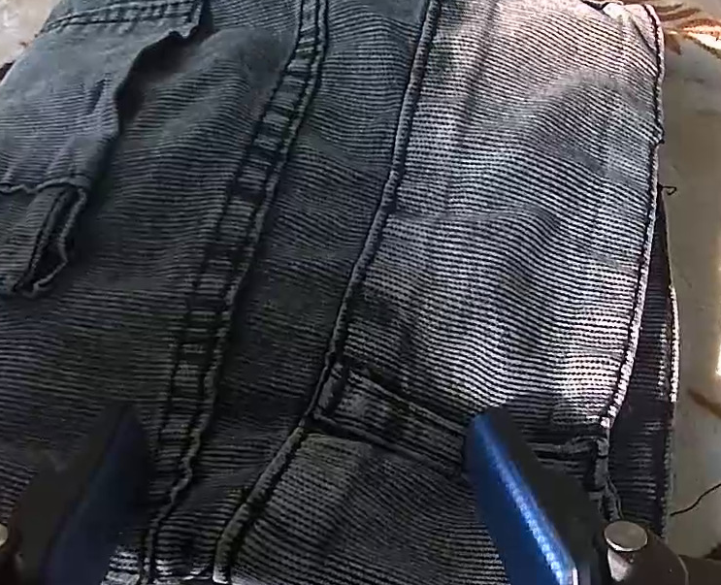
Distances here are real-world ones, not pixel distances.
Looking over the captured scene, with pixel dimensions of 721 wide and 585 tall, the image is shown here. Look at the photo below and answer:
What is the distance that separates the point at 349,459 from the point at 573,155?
0.088 meters

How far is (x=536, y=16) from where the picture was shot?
0.148 meters

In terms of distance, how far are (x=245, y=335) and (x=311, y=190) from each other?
0.038m

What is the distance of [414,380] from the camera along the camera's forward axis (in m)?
0.122

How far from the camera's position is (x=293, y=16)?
16.5 cm

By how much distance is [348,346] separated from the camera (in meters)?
0.124

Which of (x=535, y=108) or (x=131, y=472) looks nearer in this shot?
(x=131, y=472)

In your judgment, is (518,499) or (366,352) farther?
(366,352)

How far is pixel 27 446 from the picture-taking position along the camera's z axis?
0.370 ft

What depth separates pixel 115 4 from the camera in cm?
18.7

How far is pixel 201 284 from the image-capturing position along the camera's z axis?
0.129m

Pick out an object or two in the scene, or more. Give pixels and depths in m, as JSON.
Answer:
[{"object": "grey-blue denim pants", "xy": [288, 253], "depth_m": 0.132}]

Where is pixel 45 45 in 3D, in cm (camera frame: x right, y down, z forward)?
(-11.7, -9.2, 18.7)

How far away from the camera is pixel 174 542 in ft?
0.330

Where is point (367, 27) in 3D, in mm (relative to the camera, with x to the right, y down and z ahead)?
(3, -73, 155)

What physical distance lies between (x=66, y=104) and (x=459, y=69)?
116 mm

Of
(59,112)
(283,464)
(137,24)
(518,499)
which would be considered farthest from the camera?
(137,24)

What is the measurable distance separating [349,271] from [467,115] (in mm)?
49
